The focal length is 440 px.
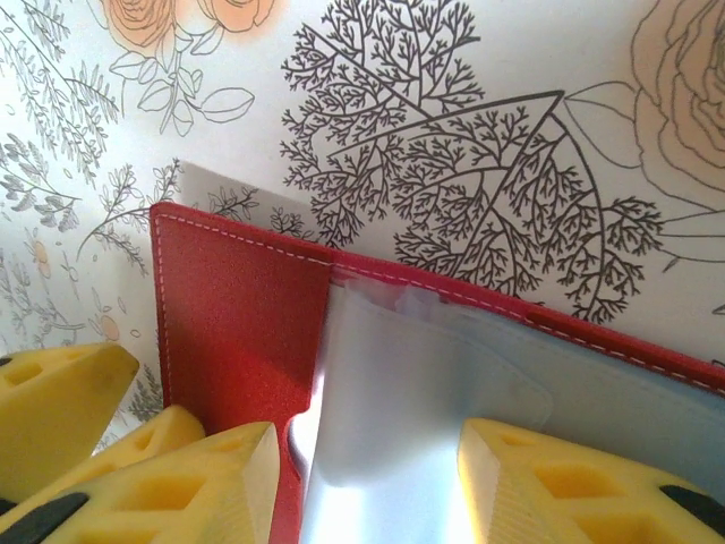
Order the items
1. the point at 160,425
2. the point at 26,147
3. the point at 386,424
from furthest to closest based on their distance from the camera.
the point at 26,147 > the point at 160,425 > the point at 386,424

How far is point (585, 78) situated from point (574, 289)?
1.39 inches

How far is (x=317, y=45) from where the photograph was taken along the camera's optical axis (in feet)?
0.314

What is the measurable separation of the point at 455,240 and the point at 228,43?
0.249ft

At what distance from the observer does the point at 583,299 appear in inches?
3.08

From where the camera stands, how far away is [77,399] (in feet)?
0.481

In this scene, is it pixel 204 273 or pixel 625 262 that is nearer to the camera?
pixel 625 262

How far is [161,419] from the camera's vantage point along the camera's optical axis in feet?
0.413

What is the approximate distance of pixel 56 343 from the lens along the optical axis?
218mm

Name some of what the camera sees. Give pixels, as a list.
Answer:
- clear sleeve (431, 397)

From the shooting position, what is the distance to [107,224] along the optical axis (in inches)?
6.40

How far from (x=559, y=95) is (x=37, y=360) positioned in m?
0.168

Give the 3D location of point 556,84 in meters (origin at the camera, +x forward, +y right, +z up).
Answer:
(0.073, 0.032, 0.031)

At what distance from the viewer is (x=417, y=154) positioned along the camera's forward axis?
8.9cm

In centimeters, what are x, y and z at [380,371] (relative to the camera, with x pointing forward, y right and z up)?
(9.8, 0.3, -2.2)

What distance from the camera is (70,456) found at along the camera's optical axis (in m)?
0.150

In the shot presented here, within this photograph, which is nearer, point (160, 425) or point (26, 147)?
point (160, 425)

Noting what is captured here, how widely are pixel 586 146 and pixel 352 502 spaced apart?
96 mm
